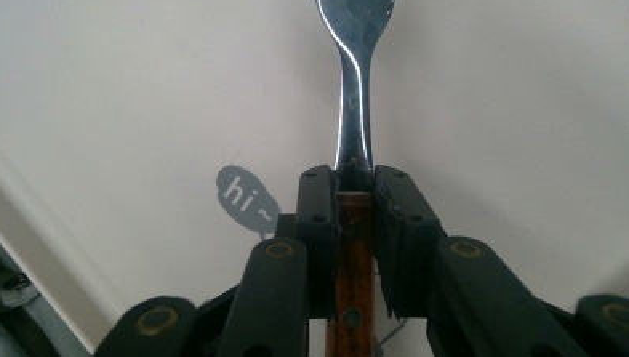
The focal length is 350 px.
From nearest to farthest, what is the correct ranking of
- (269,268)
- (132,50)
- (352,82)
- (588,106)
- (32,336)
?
(269,268)
(352,82)
(588,106)
(132,50)
(32,336)

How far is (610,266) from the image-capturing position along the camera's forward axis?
4.49 inches

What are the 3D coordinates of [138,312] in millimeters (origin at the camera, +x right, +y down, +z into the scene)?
(-29, 22, 58)

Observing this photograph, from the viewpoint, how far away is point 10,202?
0.159 metres

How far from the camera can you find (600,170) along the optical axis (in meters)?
0.113

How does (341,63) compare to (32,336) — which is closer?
(341,63)

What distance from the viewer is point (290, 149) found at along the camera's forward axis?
135 millimetres

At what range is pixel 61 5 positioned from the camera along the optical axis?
0.153 m

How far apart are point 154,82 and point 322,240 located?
0.367 feet

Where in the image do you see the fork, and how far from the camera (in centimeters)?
(357, 101), 9.4 centimeters

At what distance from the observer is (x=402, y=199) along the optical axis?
0.272 ft

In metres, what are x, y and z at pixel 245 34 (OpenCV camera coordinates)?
(-0.027, -0.057, 0.136)

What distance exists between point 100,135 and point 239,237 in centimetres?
7.6

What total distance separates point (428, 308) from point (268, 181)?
7.9 cm

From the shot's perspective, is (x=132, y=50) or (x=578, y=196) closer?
(x=578, y=196)

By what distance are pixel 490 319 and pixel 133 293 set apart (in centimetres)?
14.7

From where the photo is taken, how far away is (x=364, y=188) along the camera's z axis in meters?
0.098

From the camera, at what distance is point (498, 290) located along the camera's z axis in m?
0.058
